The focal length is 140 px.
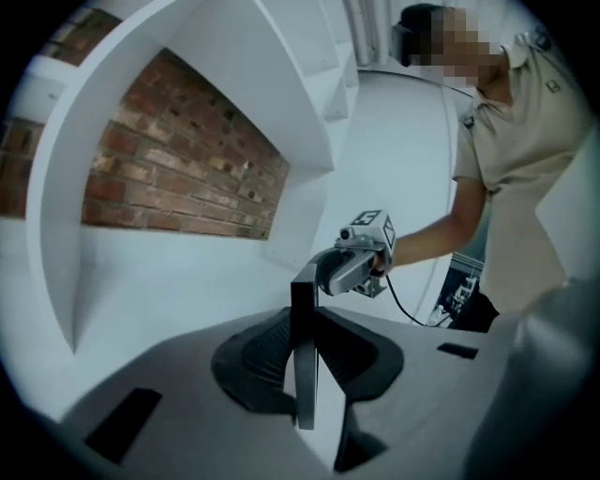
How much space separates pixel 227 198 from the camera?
522 mm

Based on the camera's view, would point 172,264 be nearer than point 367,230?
No

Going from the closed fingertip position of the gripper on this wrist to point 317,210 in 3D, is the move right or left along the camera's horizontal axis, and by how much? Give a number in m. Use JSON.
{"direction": "right", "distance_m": 0.061}

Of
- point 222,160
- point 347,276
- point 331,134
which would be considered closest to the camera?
point 347,276

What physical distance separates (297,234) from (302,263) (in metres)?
0.141

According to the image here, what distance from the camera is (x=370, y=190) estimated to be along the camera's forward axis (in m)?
0.667

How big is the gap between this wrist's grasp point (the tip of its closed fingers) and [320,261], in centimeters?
13.7

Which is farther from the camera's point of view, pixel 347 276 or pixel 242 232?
pixel 242 232

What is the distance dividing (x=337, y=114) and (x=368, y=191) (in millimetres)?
449

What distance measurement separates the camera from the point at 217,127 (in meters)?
0.364

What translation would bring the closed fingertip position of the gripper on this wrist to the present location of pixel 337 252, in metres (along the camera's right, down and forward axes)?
(0.055, -0.028, 0.139)

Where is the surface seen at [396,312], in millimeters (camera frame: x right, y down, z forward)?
(567, 451, 711)

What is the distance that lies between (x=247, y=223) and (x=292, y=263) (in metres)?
0.303

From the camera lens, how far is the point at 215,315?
0.739 feet

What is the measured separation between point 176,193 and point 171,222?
9.2cm

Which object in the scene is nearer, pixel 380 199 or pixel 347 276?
pixel 347 276

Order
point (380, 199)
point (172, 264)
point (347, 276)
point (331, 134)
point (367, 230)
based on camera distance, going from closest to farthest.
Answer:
point (347, 276), point (367, 230), point (172, 264), point (331, 134), point (380, 199)

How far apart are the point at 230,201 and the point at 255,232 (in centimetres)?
25.3

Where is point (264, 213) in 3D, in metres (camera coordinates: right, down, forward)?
(-0.214, -0.144, 0.779)

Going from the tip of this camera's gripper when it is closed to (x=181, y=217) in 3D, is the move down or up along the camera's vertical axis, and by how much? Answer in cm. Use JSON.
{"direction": "up", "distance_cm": 12.3}

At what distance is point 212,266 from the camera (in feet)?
1.308

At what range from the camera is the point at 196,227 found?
1.427 feet

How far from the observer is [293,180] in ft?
2.288

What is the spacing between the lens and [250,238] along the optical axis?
732 millimetres

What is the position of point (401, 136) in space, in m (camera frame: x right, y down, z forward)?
(0.657, -0.680, 0.702)

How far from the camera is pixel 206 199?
442 mm

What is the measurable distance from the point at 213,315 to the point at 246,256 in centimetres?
38.3
